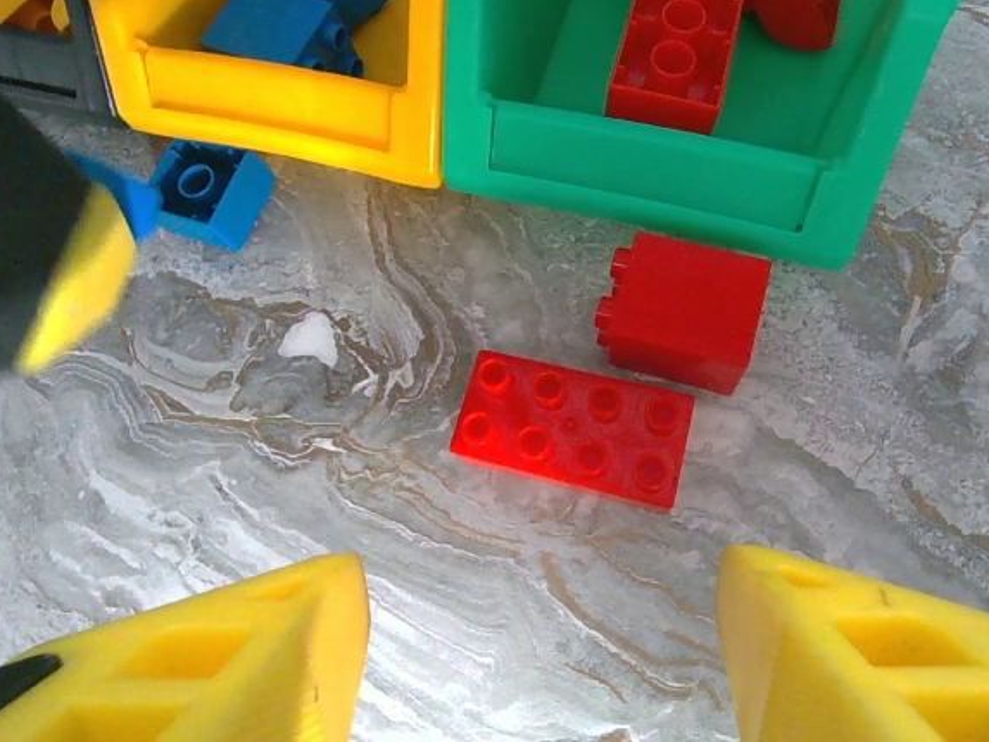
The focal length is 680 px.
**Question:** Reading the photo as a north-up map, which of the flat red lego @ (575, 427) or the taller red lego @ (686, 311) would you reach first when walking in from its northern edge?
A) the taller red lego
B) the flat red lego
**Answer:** A

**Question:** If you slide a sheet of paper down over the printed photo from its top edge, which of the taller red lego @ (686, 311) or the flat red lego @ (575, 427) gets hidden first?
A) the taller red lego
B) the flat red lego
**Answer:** A

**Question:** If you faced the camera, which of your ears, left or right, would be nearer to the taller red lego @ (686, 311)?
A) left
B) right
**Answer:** A

